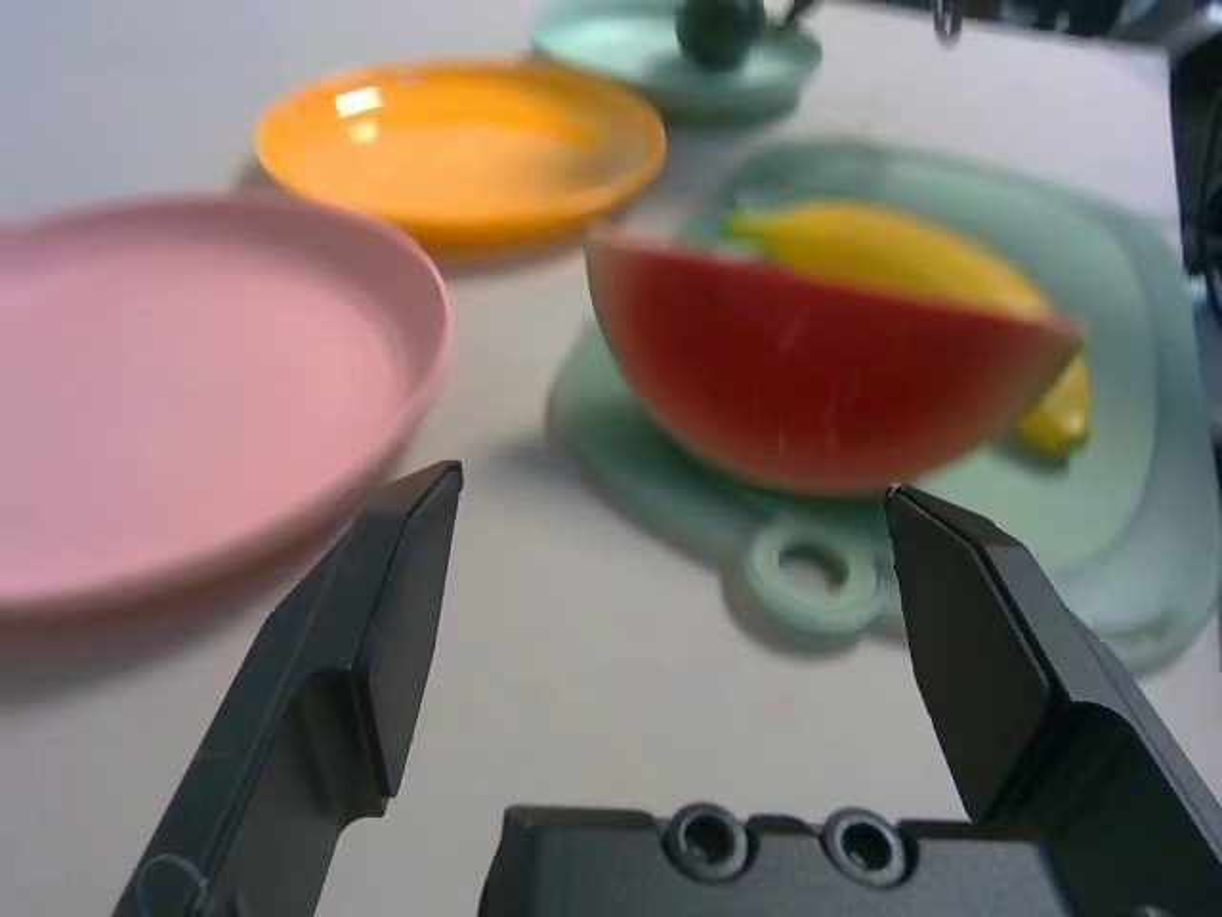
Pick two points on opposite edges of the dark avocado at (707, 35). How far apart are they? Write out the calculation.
Physical size: about 5.6 cm
Edge pixels: (676, 35), (758, 35)
Size in pixels = 758 - 676 = 82 px
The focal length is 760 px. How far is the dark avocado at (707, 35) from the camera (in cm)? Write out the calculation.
Distance from the camera = focal length * physical size / size in pixels = 760 * 5.6 / 82 = 51.9 cm
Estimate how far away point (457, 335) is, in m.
0.295
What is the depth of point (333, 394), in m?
0.259
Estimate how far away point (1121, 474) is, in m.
0.243
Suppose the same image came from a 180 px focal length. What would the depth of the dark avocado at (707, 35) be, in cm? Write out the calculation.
Distance from the camera = focal length * physical size / size in pixels = 180 * 5.6 / 82 = 12.3 cm
